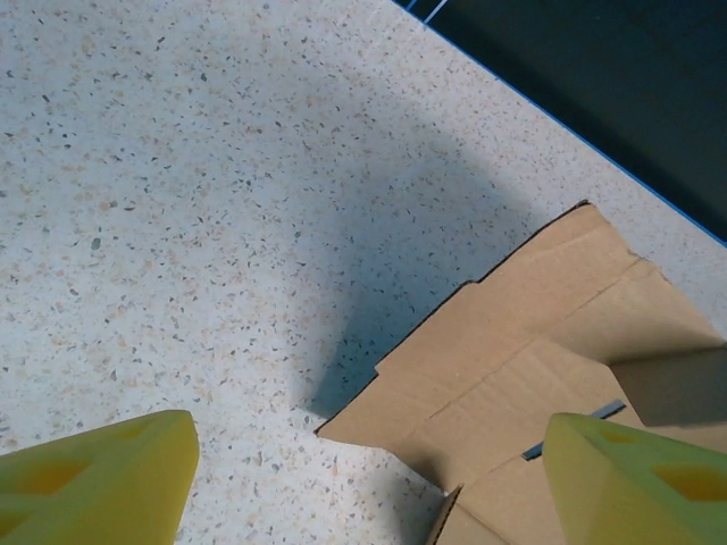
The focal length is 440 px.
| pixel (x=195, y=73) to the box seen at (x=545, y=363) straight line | 22.5 centimetres |
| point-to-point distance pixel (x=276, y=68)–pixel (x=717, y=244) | 55.4 centimetres |
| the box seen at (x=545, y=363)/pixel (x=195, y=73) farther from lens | pixel (x=195, y=73) |
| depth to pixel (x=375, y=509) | 22.9 centimetres |
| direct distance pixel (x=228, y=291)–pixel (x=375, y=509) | 13.5 centimetres |
